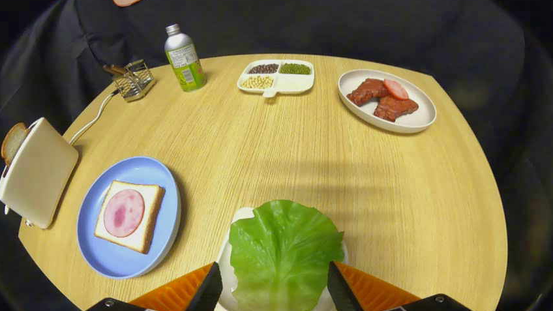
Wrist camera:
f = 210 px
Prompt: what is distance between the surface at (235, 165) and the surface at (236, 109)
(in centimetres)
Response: 15.1

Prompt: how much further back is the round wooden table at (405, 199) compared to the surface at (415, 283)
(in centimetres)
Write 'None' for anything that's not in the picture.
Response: 7.9

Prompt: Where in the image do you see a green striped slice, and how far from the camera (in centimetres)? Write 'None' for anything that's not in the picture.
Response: None

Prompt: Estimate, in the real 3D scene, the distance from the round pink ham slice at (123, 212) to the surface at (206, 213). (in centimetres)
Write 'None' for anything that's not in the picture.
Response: 12.3

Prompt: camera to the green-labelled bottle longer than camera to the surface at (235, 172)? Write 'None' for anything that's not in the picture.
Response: Yes

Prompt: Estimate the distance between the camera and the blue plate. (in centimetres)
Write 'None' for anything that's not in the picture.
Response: 19.9

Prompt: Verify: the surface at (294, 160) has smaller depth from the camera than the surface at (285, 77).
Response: Yes

